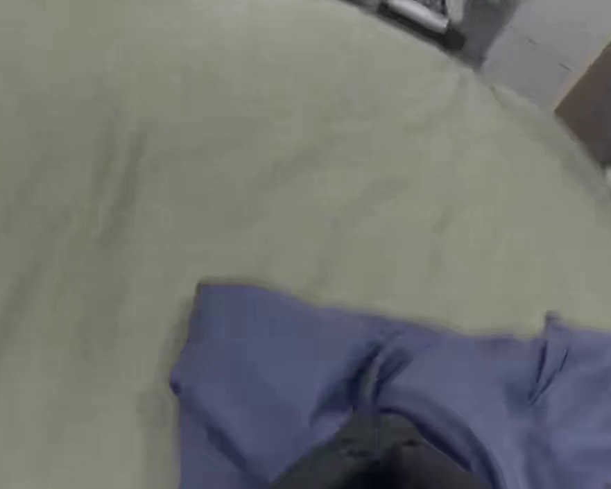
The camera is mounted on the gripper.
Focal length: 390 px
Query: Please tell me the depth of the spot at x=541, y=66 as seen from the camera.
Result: 106.7 inches.
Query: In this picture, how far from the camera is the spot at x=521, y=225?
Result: 16.2 inches.
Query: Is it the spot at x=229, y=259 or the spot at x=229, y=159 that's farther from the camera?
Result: The spot at x=229, y=159.
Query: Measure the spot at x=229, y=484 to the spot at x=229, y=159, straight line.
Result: 8.5 inches.
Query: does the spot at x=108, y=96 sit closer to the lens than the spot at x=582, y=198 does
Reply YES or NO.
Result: YES.
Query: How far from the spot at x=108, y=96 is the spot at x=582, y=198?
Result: 29.8 inches.
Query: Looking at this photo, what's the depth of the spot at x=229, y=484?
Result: 5.1 inches.
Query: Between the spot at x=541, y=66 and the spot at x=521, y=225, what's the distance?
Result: 127.4 inches.
